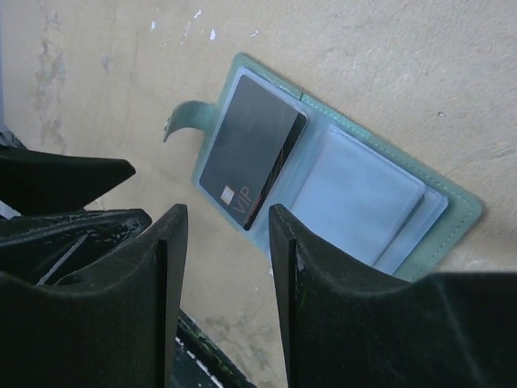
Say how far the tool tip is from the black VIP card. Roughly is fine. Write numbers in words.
seventy-nine millimetres

